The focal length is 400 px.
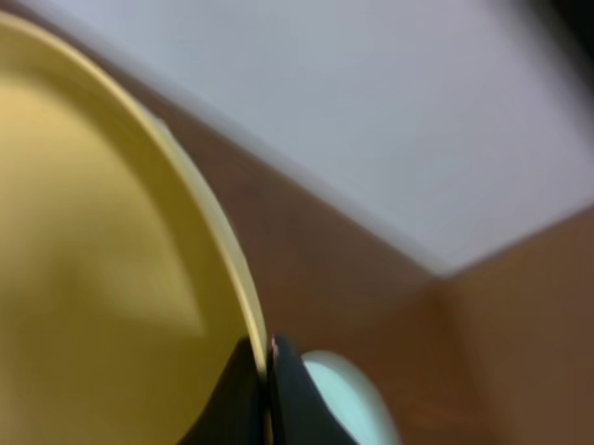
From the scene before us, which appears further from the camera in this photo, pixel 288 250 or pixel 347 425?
pixel 288 250

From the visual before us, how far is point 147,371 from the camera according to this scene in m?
0.109

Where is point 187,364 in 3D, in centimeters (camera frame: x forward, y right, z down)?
(10.5, -3.0, 3.8)

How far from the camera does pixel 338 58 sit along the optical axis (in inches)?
21.00

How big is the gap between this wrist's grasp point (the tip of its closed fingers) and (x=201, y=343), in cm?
1.7

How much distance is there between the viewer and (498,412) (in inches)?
27.55

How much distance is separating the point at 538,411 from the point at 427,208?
377mm

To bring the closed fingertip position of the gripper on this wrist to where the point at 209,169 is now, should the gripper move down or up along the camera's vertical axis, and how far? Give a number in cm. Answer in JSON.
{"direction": "up", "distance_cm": 10.3}

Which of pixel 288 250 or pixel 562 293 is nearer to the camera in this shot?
pixel 288 250

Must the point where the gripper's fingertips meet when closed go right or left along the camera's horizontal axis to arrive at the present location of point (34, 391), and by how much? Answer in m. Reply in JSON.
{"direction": "left", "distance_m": 0.075}

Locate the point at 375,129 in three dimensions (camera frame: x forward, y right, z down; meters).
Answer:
(0.623, 0.117, -0.141)

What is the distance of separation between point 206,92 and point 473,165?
449 millimetres

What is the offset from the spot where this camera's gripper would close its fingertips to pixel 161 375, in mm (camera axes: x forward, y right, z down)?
(14, -27, 8)

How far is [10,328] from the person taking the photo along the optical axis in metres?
0.123

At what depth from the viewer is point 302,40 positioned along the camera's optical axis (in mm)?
509

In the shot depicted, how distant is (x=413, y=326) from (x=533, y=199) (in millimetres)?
335

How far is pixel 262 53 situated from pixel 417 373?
19.30 inches

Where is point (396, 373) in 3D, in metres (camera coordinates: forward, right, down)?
(0.555, 0.131, 0.203)

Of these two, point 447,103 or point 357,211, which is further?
point 357,211

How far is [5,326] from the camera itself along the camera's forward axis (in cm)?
12.3

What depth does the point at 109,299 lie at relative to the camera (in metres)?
0.110

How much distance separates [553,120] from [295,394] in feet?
2.347

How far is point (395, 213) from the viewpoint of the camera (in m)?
0.770

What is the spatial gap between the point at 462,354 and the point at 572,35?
506 millimetres

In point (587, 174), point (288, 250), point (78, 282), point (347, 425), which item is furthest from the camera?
point (587, 174)

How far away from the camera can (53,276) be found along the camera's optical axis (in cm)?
11.5

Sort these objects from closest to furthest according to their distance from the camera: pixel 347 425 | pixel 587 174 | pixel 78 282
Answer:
pixel 78 282, pixel 347 425, pixel 587 174
